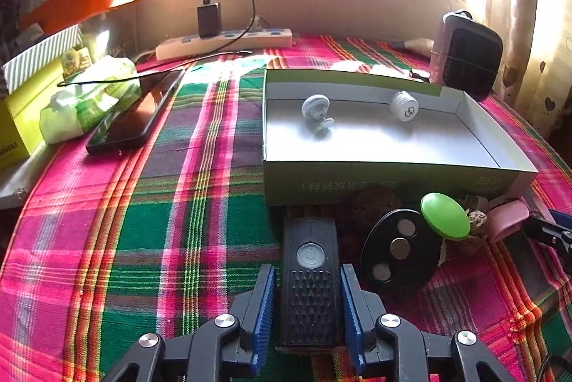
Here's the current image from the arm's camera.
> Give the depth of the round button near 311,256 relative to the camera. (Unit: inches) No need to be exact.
~4in
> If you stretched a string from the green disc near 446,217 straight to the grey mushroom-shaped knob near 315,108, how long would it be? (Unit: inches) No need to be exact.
~6in
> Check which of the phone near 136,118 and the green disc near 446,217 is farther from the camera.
the phone
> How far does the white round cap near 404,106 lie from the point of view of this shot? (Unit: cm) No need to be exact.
~22cm
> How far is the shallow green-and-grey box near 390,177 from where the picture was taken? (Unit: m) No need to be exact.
~0.15m
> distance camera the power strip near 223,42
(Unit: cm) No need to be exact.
~36cm
